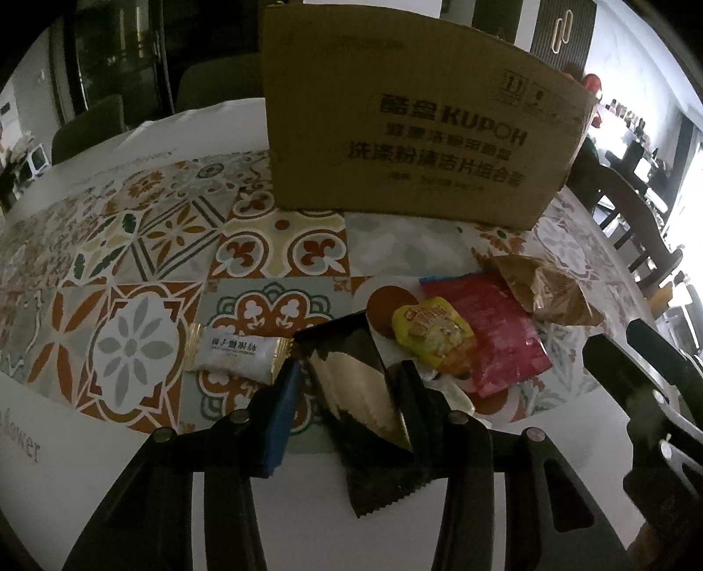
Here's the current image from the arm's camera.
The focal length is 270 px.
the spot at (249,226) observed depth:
0.18 metres
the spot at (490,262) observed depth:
0.18 metres
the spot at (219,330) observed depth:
0.13 metres
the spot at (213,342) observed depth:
0.13 metres
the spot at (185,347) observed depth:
0.13 metres
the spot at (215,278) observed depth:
0.16 metres
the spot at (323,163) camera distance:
0.16 metres
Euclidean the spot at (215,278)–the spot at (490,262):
0.19 metres
